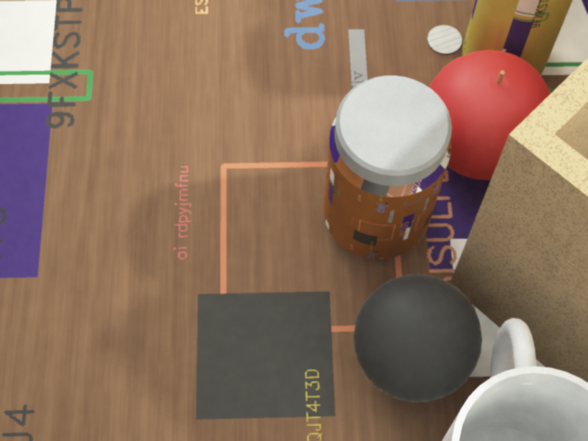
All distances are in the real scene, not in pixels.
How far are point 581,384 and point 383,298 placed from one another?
0.358ft

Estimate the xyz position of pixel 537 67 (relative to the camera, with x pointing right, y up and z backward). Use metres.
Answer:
(0.148, 0.093, -0.627)

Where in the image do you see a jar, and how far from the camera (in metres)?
[385,165], 0.502 metres

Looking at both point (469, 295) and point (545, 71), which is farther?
point (545, 71)

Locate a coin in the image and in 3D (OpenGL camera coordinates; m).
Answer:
(445, 40), at (0.097, 0.115, -0.659)

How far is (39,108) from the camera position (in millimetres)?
636

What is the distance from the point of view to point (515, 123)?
56.2cm

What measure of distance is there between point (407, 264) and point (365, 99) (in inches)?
4.67

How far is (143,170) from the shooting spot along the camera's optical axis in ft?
2.028

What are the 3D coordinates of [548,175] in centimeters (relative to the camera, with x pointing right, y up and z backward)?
(10.7, 1.9, -43.4)

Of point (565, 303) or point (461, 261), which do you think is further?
point (461, 261)

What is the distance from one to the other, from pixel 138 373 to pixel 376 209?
159mm

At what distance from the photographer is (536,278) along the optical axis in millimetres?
504

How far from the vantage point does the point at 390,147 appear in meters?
0.506

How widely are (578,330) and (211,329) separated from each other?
0.650 feet

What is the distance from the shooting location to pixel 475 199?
0.612 metres

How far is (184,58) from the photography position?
0.653 metres

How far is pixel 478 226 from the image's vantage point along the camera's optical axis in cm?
51.3

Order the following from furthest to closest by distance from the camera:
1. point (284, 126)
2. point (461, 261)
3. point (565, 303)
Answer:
point (284, 126) > point (461, 261) > point (565, 303)
